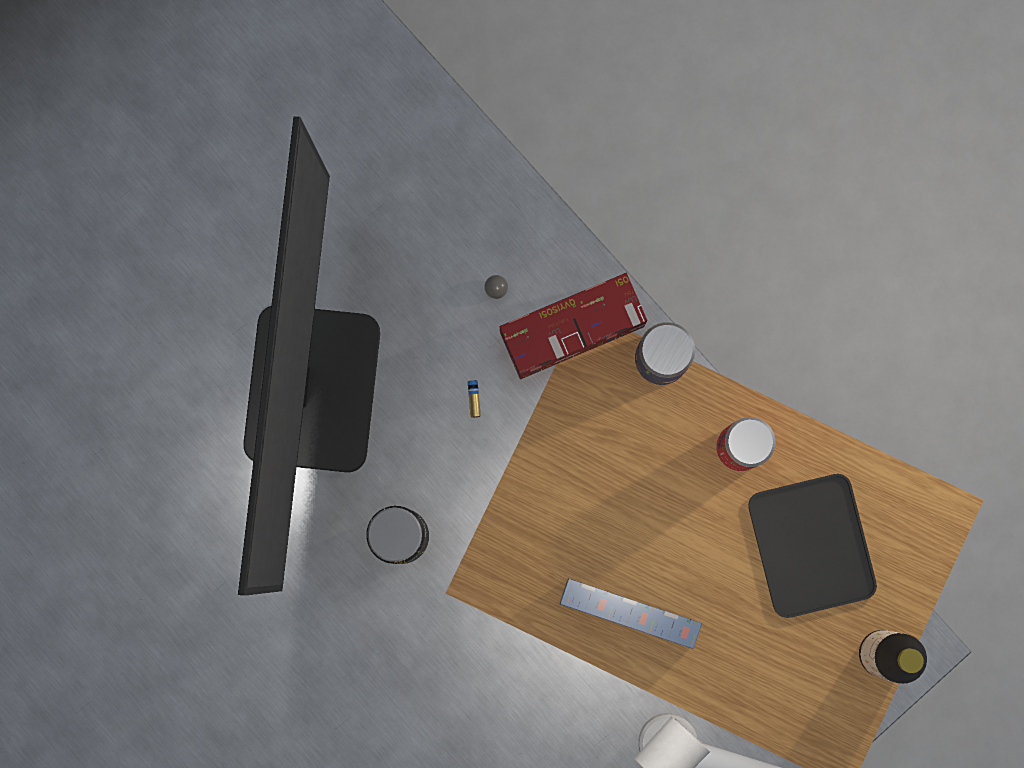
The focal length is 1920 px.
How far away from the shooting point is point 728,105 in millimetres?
3438

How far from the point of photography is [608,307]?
2.578 meters

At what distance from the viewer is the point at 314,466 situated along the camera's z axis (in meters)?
2.627

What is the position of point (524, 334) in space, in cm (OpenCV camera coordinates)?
(1.7, -6.6, 257.5)

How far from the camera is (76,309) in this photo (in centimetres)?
265.9

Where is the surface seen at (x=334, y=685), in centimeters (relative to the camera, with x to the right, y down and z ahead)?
(-24.1, 41.0, 260.9)

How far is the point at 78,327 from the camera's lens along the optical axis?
2.657 m

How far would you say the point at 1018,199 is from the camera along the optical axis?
341.9 centimetres

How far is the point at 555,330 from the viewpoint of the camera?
8.450 feet

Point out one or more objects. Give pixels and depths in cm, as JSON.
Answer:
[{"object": "can", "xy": [664, 353], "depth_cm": 253.6}, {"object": "ball", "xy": [496, 286], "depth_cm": 262.5}]

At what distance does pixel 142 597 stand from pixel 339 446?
33.8cm

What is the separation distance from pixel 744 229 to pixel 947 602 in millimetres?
745

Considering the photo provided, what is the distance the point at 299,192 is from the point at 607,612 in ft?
2.355

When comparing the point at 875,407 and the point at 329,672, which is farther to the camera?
the point at 875,407

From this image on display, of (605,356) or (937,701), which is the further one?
(937,701)

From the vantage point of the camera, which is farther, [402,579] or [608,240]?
[608,240]

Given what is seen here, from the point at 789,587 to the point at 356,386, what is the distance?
65.2 centimetres

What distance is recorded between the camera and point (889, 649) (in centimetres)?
245.4
